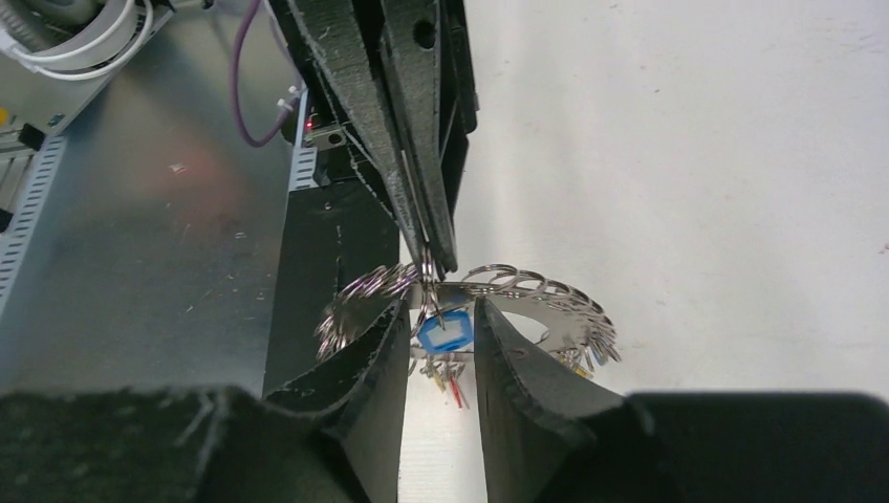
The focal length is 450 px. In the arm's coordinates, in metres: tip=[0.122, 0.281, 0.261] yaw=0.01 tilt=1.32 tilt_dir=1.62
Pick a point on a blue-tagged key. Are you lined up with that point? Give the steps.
Blue-tagged key: pixel (446, 330)
Where the gripper would land if it went straight down: (453, 328)
Error right in the image ≈ -0.003 m
Error up in the image ≈ 0.000 m
Image right, in the arm's axes = (cos(yaw), sin(yaw)) = (cos(0.01), sin(0.01)) = (1.000, 0.010)
Image up, in the arm's axes = (-sin(yaw), cos(yaw)) = (-0.010, 1.000)
Move = error right × image right + error up × image up = -0.003 × (1.000, 0.010) + 0.000 × (-0.010, 1.000) = (-0.003, 0.000) m
Target = tip + move = (0.122, 0.281) + (-0.003, 0.000) = (0.119, 0.281) m
Length of the move = √((-0.003)² + 0.000²) = 0.003 m
Lined up (within 0.02 m)? 0.003 < 0.02, so yes
